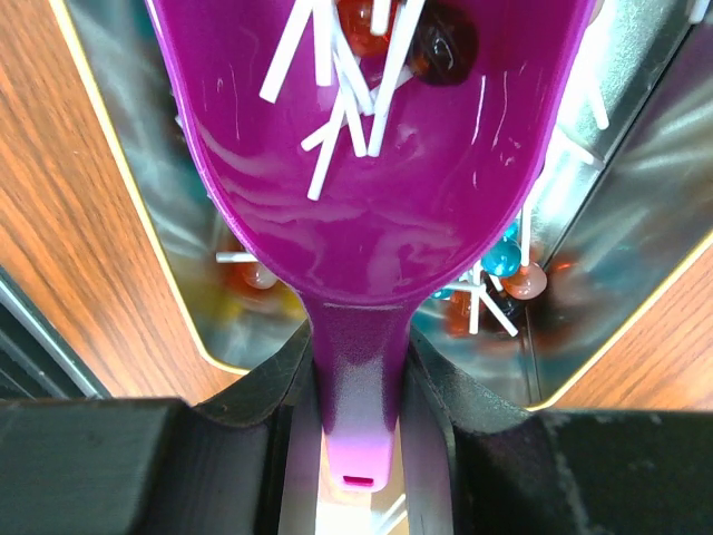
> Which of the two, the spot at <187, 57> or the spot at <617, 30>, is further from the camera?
The spot at <617, 30>.
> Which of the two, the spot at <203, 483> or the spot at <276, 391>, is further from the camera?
The spot at <276, 391>.
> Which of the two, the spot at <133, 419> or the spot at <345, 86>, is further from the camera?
The spot at <345, 86>.
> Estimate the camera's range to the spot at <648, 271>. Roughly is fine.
About 0.10 meters.
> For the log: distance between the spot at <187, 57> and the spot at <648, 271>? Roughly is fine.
About 0.11 meters.
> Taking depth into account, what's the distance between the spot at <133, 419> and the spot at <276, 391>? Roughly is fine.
About 0.05 meters.
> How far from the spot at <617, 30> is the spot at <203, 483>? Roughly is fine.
About 0.12 meters.
